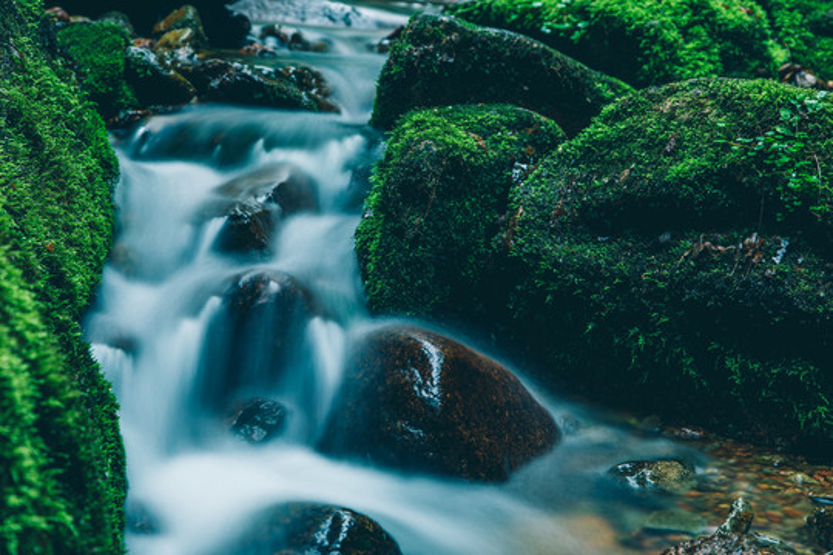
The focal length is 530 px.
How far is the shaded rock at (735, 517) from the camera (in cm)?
285.5
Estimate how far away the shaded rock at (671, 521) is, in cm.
315.6
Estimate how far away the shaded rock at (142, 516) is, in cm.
298.8
